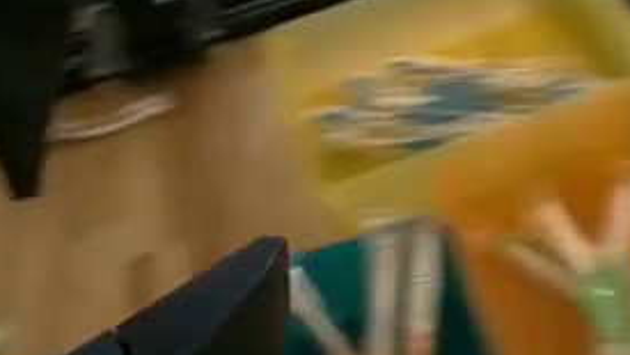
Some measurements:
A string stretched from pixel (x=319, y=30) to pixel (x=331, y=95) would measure 0.053 m.
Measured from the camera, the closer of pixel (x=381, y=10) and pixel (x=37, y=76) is pixel (x=37, y=76).
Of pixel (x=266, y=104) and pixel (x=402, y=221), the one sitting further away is pixel (x=266, y=104).
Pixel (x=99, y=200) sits 0.618 m from the camera.
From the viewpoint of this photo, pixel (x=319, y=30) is 0.606 m away.
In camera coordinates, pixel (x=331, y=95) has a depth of 0.614 m.
